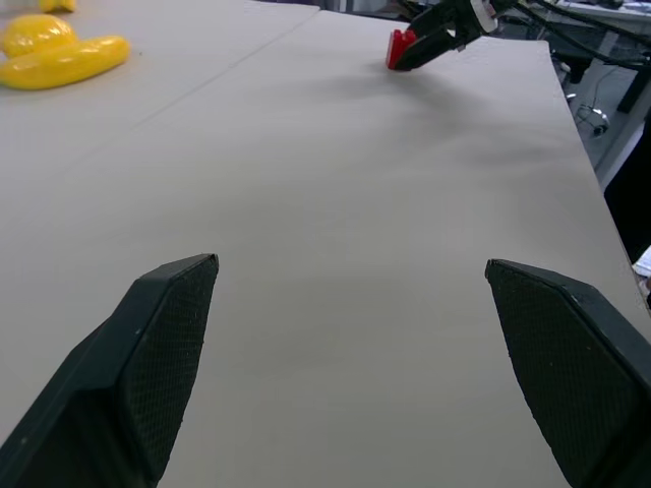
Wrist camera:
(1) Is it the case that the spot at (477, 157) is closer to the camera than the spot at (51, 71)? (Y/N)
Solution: Y
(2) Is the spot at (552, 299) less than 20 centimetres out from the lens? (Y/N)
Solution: Y
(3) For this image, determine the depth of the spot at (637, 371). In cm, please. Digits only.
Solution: 5.8
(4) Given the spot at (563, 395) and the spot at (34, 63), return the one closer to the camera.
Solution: spot at (563, 395)
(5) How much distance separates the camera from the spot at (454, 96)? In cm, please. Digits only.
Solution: 45.3
